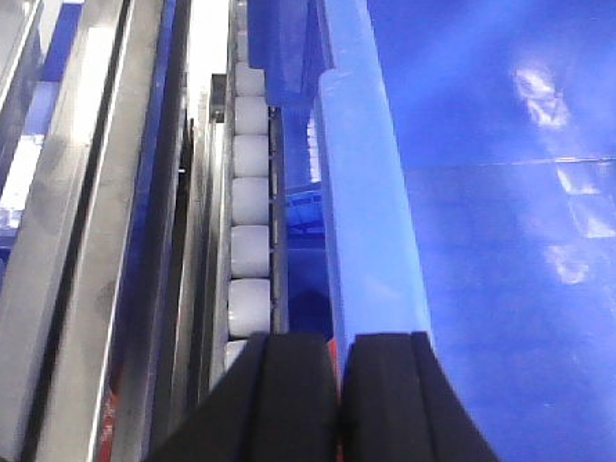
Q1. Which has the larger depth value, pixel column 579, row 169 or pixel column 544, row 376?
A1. Comparing how far pixel column 579, row 169 and pixel column 544, row 376 are from the camera, the farther is pixel column 579, row 169.

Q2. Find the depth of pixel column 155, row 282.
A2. The estimated depth of pixel column 155, row 282 from the camera is 418 millimeters.

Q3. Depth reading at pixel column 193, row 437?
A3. Judging by eye, pixel column 193, row 437 is 84 millimeters from the camera.

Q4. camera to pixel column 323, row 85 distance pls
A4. From where the picture was taken, pixel column 323, row 85 is about 220 millimeters away.

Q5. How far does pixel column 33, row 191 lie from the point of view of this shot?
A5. The depth of pixel column 33, row 191 is 405 millimeters.

